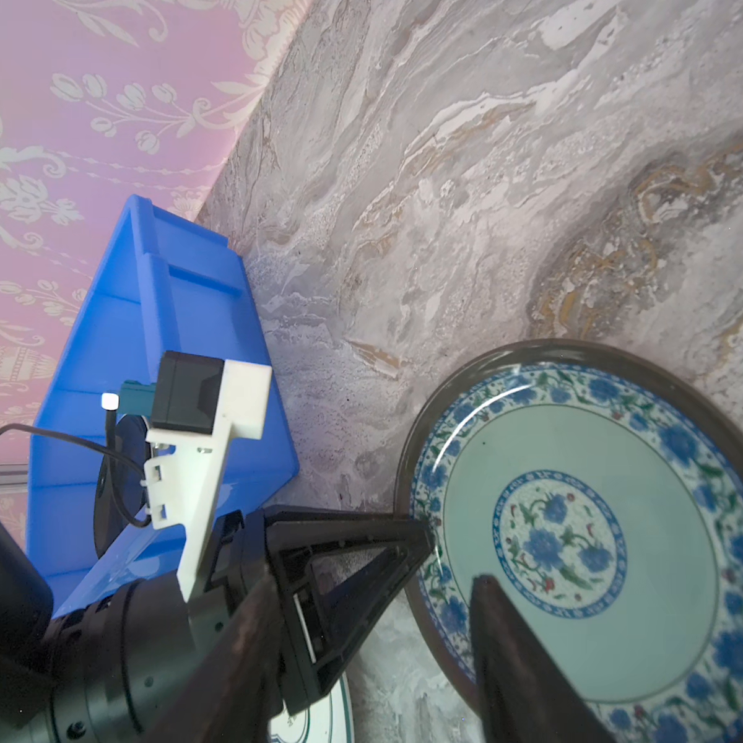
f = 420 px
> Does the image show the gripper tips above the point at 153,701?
Yes.
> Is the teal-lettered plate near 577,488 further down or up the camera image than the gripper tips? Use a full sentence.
The teal-lettered plate near 577,488 is further up in the camera image.
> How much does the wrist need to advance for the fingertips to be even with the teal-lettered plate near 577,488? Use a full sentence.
Looking down the gripper's axis, the fingertips are behind the teal-lettered plate near 577,488 by 6.8 cm.
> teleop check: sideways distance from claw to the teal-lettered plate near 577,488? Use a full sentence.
I need to move sideways to line up with the teal-lettered plate near 577,488, and the move is 8.5 cm right.
